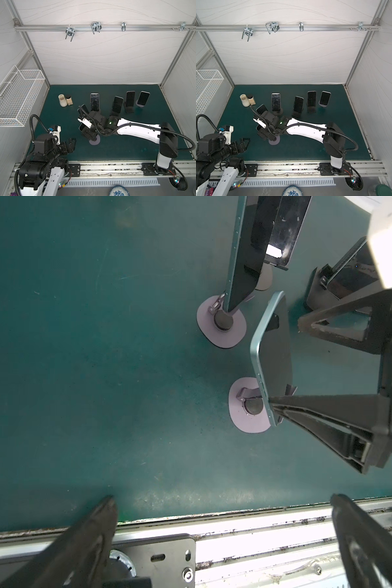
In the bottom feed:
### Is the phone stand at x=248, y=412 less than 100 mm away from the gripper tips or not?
No.

